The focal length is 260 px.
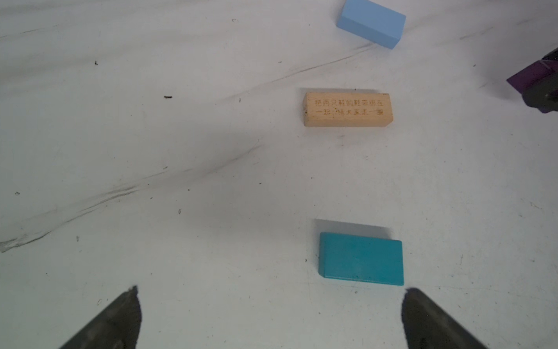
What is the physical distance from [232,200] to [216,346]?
3.62 inches

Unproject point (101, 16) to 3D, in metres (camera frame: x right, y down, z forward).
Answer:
(-0.157, -0.130, 0.209)

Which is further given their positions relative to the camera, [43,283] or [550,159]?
[550,159]

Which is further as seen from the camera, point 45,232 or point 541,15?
point 541,15

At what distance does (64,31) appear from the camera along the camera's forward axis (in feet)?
0.657

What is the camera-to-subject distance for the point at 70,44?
19.9cm

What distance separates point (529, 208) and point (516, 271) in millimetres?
54

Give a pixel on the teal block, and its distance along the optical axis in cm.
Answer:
(361,259), 20.1 cm

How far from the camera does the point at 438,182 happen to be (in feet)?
0.779

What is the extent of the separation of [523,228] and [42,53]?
1.396 ft

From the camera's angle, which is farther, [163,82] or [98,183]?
[163,82]

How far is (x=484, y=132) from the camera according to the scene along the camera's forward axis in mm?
256

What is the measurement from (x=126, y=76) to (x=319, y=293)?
221mm

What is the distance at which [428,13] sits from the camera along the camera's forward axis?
0.273 meters

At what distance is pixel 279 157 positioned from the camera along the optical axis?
216 mm

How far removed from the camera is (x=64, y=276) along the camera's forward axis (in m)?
0.174

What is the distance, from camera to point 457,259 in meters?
0.228

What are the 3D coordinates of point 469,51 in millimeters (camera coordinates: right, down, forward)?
(190, -117, 272)
